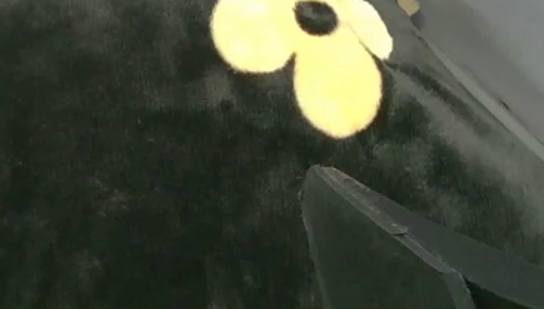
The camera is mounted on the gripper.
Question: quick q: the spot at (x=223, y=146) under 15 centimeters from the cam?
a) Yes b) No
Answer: b

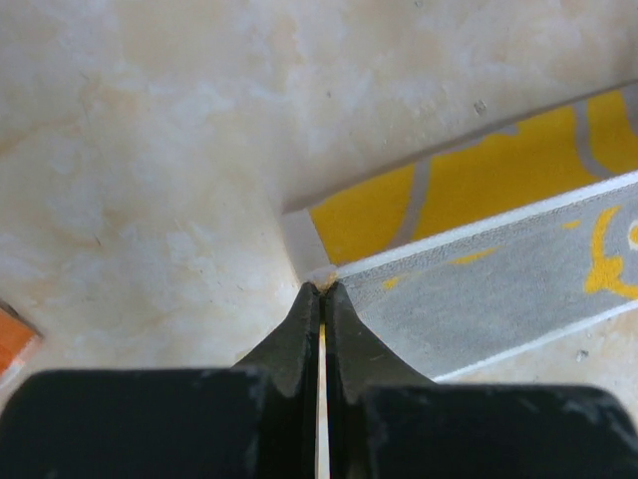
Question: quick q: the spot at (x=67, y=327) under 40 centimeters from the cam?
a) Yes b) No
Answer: a

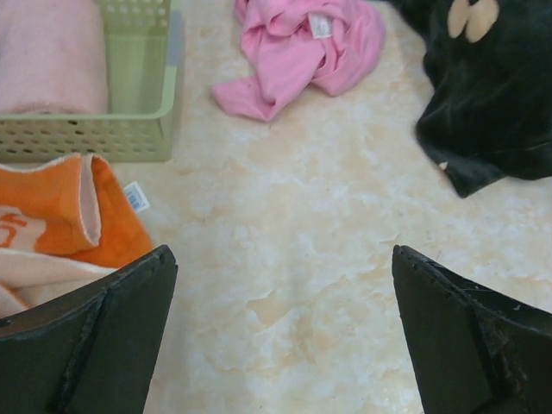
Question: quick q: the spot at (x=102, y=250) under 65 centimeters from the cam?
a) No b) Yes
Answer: b

